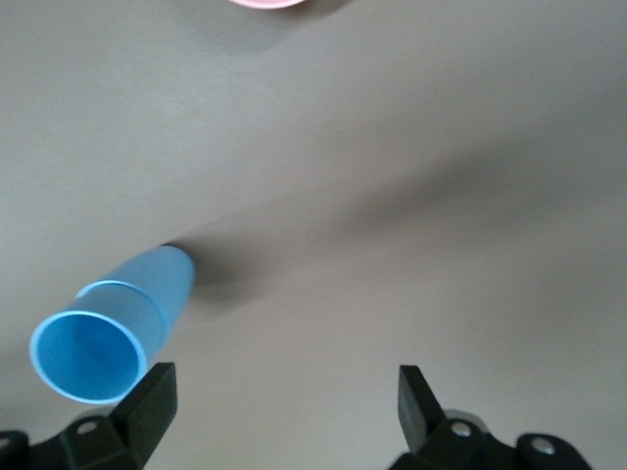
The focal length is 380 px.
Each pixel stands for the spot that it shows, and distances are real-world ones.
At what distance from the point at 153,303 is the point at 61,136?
199mm

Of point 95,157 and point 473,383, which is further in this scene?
point 473,383

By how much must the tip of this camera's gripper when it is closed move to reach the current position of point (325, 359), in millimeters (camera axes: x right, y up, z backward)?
(22, -85, -282)

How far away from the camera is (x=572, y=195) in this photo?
363 millimetres

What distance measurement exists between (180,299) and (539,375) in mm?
412

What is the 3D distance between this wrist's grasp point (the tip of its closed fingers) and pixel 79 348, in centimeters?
23.3

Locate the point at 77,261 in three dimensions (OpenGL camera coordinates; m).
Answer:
(-0.262, -0.028, -0.413)

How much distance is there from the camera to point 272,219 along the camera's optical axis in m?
0.385

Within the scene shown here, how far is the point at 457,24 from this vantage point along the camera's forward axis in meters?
0.316

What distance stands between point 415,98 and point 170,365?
0.976ft

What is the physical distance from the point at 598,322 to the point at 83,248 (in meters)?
0.567

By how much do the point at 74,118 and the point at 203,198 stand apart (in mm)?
139

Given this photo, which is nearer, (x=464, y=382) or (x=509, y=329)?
(x=509, y=329)

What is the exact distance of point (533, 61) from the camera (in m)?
0.323

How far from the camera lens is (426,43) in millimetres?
322

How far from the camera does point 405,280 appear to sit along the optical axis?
1.324 feet

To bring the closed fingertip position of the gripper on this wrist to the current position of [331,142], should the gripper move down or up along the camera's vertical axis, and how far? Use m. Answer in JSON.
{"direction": "up", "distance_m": 0.148}

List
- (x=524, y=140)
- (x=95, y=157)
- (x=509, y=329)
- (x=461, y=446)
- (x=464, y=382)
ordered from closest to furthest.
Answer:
(x=461, y=446) < (x=524, y=140) < (x=95, y=157) < (x=509, y=329) < (x=464, y=382)

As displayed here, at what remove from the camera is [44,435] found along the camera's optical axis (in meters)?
0.512

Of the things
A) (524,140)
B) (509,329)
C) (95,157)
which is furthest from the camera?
(509,329)

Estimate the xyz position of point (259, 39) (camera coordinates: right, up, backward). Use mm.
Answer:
(-49, 170, -325)

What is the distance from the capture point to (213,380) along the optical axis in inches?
18.31

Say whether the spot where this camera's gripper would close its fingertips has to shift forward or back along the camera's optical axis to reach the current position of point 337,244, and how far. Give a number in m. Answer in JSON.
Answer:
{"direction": "forward", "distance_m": 0.228}

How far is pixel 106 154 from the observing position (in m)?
0.368

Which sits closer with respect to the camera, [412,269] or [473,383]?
[412,269]

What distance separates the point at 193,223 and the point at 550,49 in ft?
1.193

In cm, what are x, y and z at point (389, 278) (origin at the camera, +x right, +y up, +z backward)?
(7.8, -4.5, -40.3)
